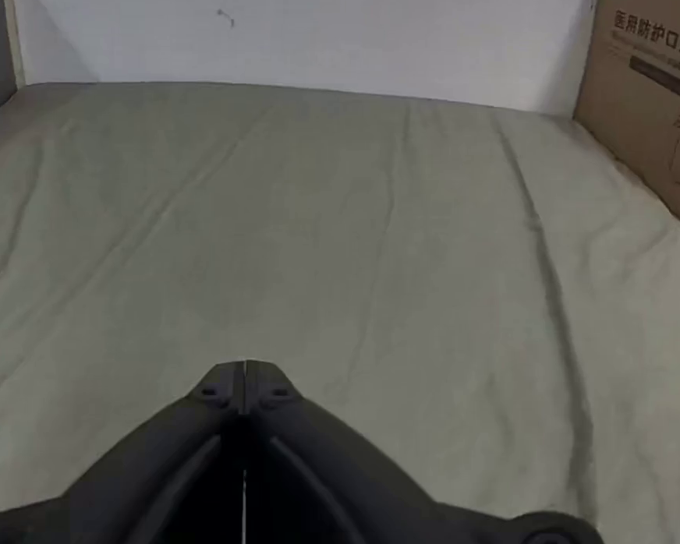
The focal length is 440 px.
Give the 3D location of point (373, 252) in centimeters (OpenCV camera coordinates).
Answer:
(3.8, -2.1, 51.1)

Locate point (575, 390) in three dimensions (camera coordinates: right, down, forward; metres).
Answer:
(0.222, 0.117, 0.381)

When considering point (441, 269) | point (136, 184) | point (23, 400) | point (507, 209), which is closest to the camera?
point (23, 400)

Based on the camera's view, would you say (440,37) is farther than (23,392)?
Yes

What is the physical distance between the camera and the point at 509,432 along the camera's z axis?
0.345 m

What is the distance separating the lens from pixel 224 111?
2.681 ft

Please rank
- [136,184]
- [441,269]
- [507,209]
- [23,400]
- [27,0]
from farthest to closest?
[27,0] > [507,209] > [136,184] > [441,269] > [23,400]

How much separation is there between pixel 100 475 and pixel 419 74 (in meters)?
1.075

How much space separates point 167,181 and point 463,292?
1.365ft

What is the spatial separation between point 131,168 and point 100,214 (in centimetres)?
13.0

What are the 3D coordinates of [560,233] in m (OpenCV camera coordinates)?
(0.314, -0.041, 0.589)

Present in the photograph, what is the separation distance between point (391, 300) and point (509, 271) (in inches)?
6.36

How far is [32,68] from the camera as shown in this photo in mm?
885

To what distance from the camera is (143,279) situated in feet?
1.383

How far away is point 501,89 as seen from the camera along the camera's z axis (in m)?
1.017

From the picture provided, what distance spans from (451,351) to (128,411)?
0.281 meters

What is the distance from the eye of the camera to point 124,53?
896 mm

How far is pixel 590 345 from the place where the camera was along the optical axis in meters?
0.427

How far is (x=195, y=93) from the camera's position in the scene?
2.934 feet

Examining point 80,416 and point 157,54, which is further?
point 157,54

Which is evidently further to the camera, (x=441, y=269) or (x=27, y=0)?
(x=27, y=0)

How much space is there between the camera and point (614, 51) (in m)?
0.848

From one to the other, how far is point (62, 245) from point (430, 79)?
0.892m
